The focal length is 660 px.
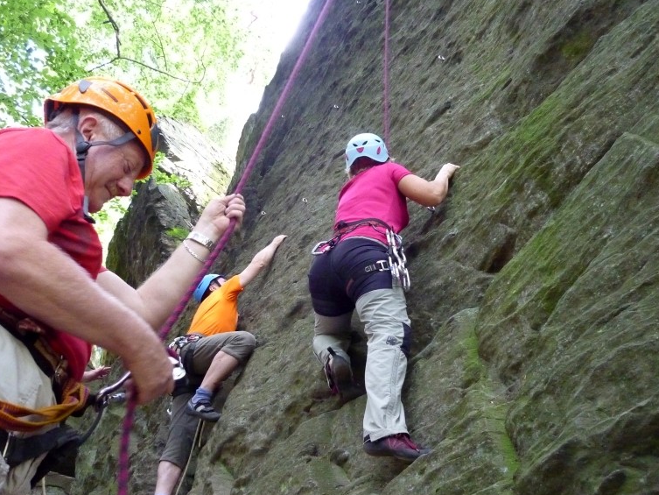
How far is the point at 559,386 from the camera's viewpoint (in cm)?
244

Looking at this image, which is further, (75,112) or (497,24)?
(497,24)

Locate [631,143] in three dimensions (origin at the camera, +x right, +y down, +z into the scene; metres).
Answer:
(1.35, -0.47, 2.97)

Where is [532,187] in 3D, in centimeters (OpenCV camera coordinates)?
(110, -33, 359)

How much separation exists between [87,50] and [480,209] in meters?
13.1

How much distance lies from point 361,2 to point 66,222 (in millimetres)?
8954

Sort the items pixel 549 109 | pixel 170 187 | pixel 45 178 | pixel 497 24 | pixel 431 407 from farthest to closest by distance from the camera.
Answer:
pixel 170 187, pixel 497 24, pixel 549 109, pixel 431 407, pixel 45 178

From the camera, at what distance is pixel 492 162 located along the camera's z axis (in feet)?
13.9

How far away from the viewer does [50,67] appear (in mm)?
10933

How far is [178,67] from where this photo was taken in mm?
17734

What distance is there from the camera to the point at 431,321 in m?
3.82

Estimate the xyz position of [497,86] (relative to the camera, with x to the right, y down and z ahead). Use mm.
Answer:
(1241, -1190, 4884)

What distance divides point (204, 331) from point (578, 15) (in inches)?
159

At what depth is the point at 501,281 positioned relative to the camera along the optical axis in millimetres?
3350

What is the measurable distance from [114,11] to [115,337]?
1492cm

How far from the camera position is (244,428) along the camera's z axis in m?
4.78

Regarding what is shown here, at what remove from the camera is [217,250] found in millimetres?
2830

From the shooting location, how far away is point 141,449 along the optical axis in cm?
640

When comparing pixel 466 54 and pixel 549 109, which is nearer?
pixel 549 109

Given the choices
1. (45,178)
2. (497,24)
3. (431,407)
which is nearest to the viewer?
(45,178)

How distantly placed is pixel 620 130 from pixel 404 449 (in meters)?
1.86

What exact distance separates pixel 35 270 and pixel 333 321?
2663mm

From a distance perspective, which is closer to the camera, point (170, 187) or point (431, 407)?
point (431, 407)
